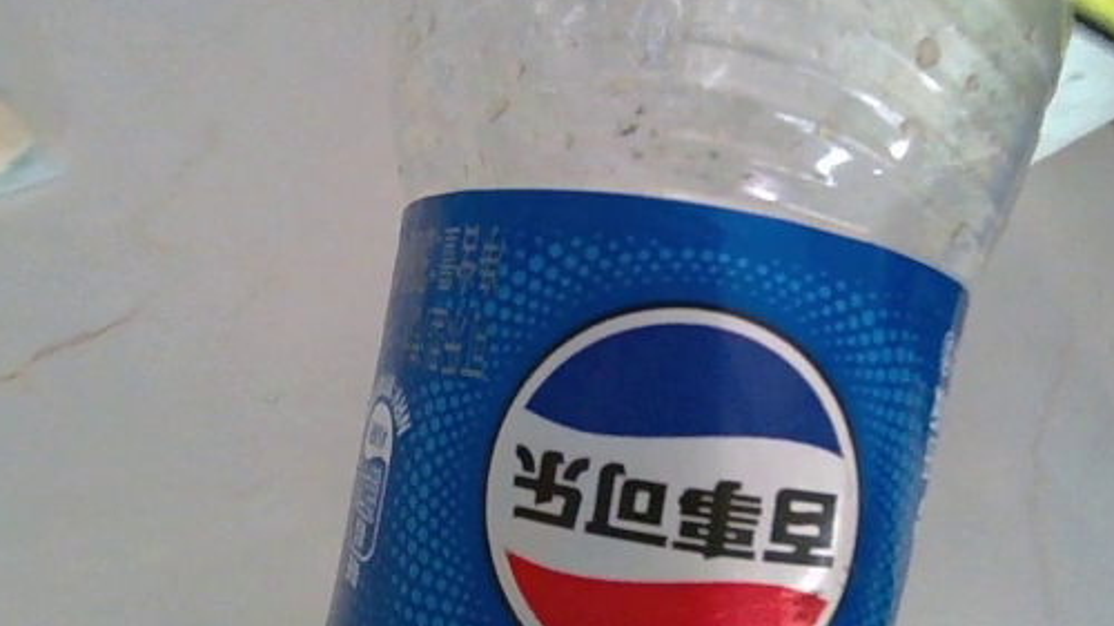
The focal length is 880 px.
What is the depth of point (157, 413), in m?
0.230
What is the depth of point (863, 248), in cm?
6.2
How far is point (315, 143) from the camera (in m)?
0.284
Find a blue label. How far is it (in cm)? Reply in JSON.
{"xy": [649, 428], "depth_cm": 6.0}
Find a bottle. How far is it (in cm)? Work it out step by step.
Location: (718, 105)
Edge pixels: (378, 361), (931, 428)
Size in pixels = √((931 - 378)² + (428 - 361)²) = 557 px
Physical size ≈ 4.5 cm
Distance = focal length × physical size / size in pixels = 880 × 4.5 / 557 = 7.1 cm
